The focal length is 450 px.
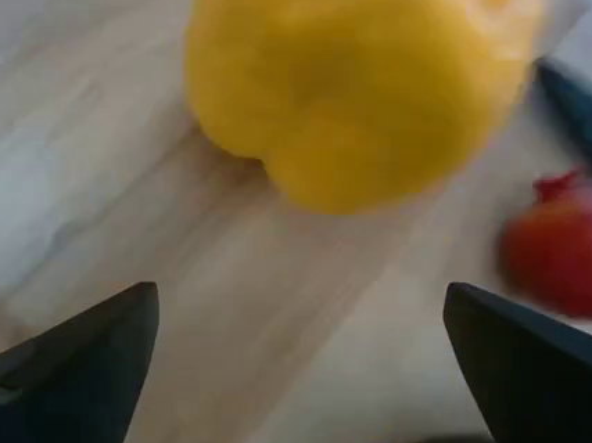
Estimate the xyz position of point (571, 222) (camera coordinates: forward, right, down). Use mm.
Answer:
(146, 87, 0)

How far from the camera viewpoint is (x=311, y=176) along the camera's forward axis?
0.356 feet

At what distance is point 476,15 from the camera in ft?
0.274

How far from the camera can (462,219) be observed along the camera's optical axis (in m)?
0.171

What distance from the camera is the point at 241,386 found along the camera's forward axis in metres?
0.131

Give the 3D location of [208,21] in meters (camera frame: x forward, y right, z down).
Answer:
(0.097, -0.019, -0.044)

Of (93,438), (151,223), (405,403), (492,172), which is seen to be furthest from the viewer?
(492,172)

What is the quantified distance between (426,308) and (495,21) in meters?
0.100

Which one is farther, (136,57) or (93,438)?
(136,57)

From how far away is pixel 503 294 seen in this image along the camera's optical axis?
0.173 metres

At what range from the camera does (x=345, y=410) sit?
0.143m

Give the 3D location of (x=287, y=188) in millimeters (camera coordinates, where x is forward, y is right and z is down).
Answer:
(116, -2, -8)

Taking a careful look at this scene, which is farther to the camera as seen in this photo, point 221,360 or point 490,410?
point 221,360

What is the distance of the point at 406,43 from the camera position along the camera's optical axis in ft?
0.267

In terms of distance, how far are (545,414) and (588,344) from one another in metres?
0.014

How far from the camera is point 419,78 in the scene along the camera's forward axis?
8.4 centimetres

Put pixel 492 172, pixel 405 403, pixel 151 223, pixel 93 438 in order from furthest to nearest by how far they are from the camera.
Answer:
pixel 492 172, pixel 405 403, pixel 151 223, pixel 93 438

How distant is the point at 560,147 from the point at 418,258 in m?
0.089

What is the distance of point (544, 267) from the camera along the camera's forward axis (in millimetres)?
149

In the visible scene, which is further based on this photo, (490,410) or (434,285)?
(434,285)

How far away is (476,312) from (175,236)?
82 millimetres

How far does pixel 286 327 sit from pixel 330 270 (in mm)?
24
